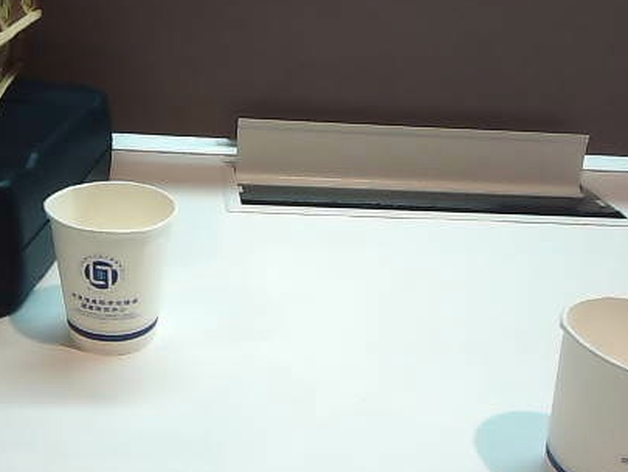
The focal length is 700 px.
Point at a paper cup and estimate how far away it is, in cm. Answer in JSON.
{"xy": [98, 233], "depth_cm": 36.9}
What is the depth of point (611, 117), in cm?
76.6
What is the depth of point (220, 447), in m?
0.35
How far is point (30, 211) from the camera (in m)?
0.44
